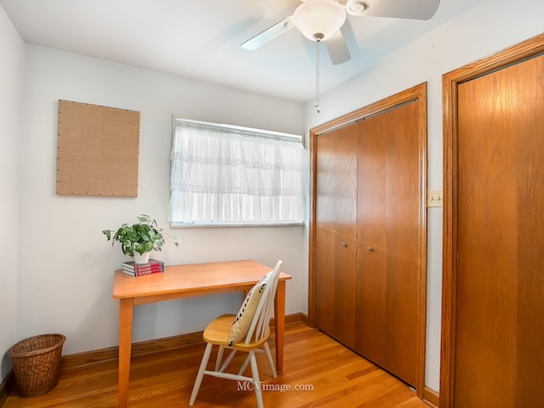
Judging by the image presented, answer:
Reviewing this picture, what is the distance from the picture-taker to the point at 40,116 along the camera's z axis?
213 cm

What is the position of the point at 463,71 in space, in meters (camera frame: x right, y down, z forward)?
(1.13, -0.78, 1.68)

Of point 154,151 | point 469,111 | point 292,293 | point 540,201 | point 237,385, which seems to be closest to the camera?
point 540,201

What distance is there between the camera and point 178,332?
8.40 feet

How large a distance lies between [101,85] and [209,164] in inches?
40.9

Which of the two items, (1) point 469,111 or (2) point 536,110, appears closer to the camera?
(2) point 536,110

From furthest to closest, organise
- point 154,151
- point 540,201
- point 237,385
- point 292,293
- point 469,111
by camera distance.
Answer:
1. point 292,293
2. point 154,151
3. point 237,385
4. point 469,111
5. point 540,201

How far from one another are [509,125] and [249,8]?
156cm

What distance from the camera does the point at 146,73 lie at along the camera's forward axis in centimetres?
246

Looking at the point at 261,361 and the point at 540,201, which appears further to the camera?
the point at 261,361

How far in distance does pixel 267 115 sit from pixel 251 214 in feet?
3.44

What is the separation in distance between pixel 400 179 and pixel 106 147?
2274 mm

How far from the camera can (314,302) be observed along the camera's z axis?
9.87ft

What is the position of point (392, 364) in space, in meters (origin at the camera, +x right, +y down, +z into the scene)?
(0.89, 1.19, 2.12)

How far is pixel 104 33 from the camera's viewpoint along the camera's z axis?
195 centimetres

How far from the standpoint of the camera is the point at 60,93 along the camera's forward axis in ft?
7.16

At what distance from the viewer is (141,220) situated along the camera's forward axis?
228cm

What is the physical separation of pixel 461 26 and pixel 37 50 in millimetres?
2872

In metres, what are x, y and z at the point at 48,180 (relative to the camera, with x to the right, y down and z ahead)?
(-1.66, -0.18, 2.15)

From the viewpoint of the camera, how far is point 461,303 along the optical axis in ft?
5.57

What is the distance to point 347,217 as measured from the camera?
2572 mm

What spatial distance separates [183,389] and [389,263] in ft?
5.60
